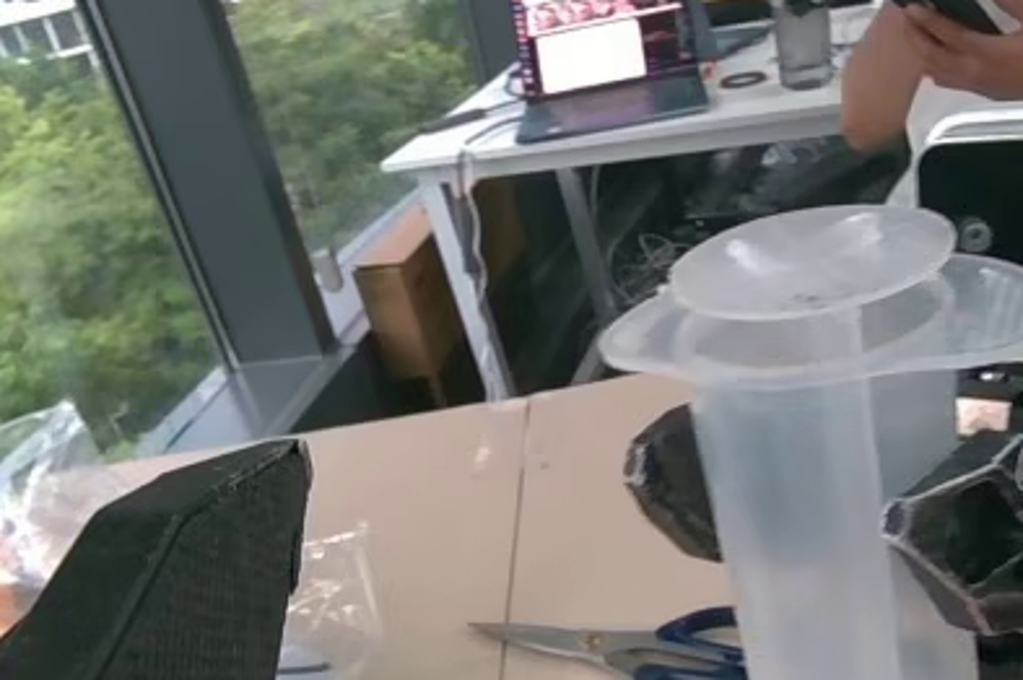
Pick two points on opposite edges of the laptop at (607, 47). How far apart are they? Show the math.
Actual span ≈ 28.2 cm
Edge pixels: (519, 61), (696, 34)
Span in pixels = sqrt((696 - 519)^2 + (61 - 34)^2) = 179 px
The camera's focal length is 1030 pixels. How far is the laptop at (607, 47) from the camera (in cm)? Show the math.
Depth = focal length * actual span / span in pixels = 1030 * 28.2 / 179 = 162.3 cm
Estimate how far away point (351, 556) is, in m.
0.427
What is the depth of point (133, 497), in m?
0.083
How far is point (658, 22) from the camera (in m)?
1.585
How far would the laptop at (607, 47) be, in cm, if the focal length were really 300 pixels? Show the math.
Depth = focal length * actual span / span in pixels = 300 * 28.2 / 179 = 47.3 cm
